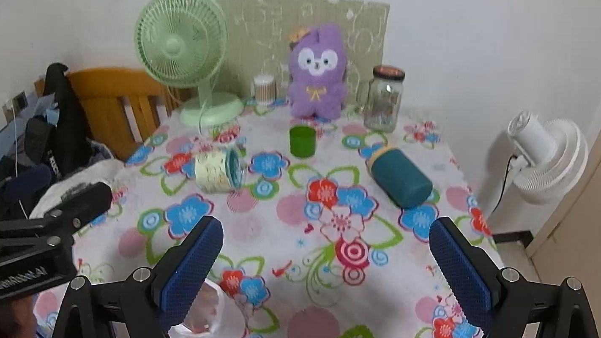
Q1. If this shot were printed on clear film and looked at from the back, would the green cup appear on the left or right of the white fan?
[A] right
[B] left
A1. A

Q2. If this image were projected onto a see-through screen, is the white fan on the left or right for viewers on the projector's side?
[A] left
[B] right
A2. B

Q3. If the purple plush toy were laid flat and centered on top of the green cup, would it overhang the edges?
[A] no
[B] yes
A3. B

